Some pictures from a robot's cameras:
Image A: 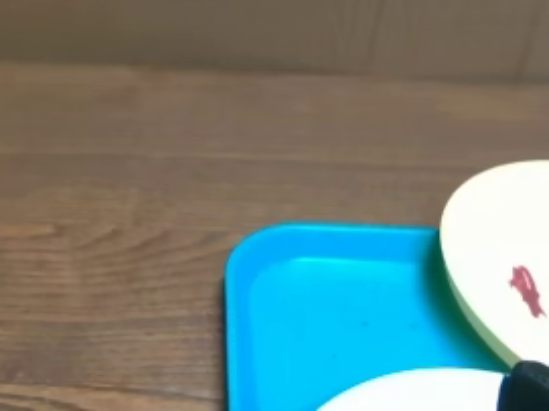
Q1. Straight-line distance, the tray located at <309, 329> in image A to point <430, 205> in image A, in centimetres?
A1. ~15.1 centimeters.

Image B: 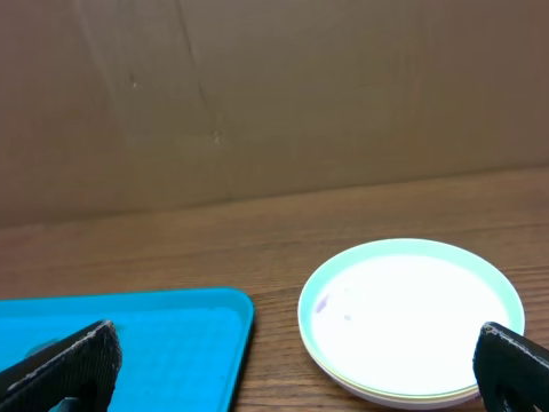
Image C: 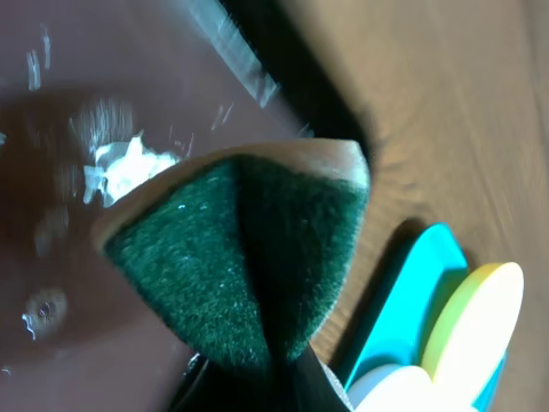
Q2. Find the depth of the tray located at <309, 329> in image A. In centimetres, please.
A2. ~34.3 centimeters.

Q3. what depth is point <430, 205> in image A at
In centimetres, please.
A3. ~45.2 centimeters.

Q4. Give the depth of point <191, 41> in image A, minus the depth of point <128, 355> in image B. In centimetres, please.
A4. 23.2 centimeters.

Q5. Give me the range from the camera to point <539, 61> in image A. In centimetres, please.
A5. ~63.1 centimeters.

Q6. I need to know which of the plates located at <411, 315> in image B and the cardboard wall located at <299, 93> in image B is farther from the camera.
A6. The cardboard wall.

